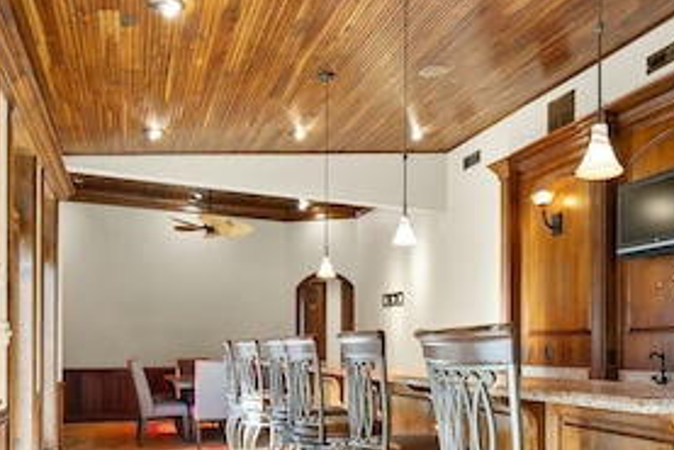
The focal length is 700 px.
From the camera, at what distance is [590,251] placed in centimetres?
518

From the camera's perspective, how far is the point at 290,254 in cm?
1146

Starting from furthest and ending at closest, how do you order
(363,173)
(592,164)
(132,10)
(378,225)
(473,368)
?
(378,225) → (363,173) → (132,10) → (592,164) → (473,368)

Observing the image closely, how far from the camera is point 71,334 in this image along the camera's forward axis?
33.6 feet

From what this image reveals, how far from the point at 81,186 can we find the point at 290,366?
731 cm

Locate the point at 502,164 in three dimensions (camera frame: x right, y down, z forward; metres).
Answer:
(1.53, -0.54, 6.40)

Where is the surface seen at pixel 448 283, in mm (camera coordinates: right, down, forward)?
(1251, 655, 7607)

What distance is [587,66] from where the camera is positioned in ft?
17.4

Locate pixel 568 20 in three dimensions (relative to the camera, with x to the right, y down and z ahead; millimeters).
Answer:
(1467, -1259, 4473)

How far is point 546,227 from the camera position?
5895mm

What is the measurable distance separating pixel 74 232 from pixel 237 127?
4812 mm

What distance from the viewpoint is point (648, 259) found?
15.1 feet

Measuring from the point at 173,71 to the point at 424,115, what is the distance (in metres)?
2.23

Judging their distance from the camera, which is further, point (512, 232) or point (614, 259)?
point (512, 232)

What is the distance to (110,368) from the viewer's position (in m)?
10.3

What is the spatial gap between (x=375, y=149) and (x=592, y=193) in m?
2.82

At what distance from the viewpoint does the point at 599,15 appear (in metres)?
4.07

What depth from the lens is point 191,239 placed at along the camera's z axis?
36.0 ft

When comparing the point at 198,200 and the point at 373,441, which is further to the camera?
the point at 198,200

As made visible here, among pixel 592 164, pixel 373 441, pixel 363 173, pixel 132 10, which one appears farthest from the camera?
pixel 363 173

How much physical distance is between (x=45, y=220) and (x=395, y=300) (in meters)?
4.34

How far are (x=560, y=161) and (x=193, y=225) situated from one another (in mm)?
5222
